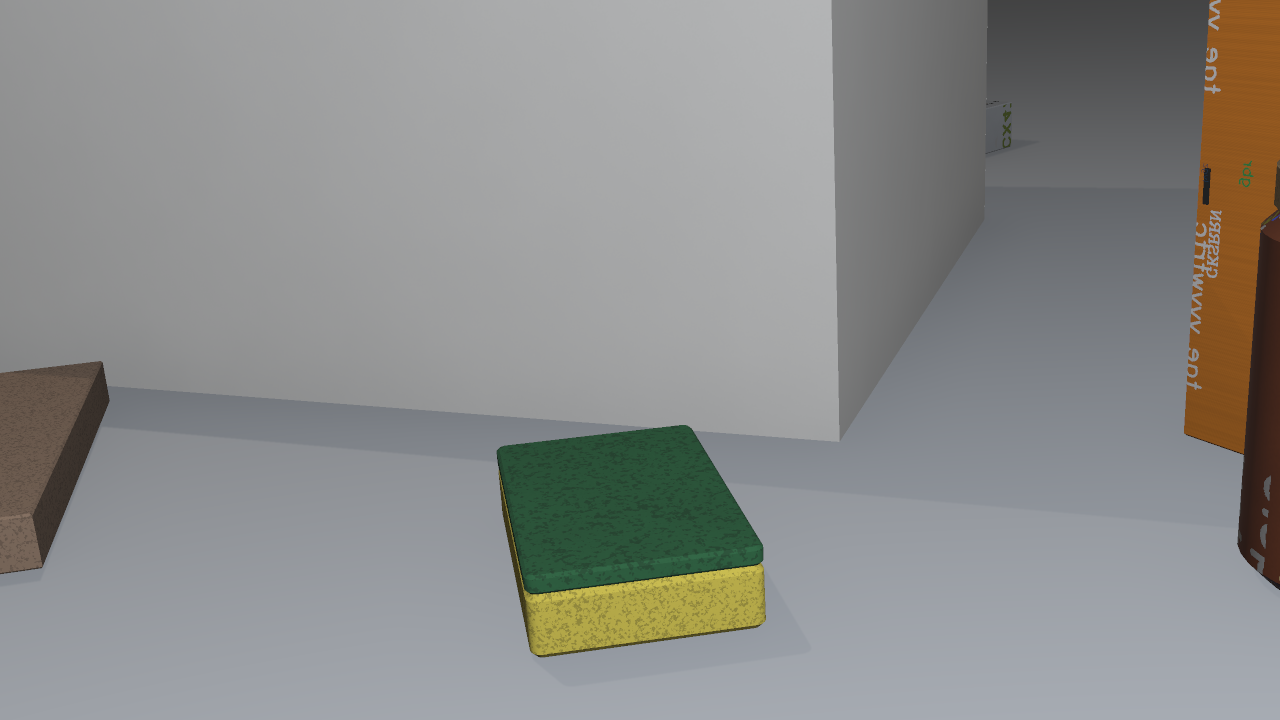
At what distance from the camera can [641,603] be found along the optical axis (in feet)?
1.313

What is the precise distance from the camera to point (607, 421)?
0.582 metres

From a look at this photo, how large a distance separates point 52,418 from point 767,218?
29.6cm

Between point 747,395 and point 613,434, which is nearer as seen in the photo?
point 613,434

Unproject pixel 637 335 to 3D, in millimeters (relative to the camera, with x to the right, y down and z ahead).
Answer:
(-1, -10, 565)

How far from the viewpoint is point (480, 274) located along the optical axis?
0.582m

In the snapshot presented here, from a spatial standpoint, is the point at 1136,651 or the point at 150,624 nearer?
the point at 1136,651

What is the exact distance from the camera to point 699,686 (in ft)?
1.254

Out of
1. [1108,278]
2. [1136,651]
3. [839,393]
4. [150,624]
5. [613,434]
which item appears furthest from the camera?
[1108,278]

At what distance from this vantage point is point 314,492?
531mm

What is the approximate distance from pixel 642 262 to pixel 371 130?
0.416 feet

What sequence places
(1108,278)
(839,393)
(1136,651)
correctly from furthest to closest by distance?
(1108,278), (839,393), (1136,651)

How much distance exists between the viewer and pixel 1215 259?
0.504 meters

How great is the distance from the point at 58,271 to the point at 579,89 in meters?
0.284

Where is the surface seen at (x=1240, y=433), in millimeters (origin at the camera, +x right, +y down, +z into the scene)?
(216, 26, 510)

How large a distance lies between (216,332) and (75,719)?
28.1cm

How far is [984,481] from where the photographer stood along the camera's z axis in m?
0.503

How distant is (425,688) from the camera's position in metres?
0.390

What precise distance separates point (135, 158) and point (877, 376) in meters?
0.340

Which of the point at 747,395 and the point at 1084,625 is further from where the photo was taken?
the point at 747,395

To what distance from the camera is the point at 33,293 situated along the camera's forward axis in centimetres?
67.3

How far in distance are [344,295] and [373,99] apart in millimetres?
87

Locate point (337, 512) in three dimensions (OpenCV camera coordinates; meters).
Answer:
(-0.109, 0.055, 0.511)
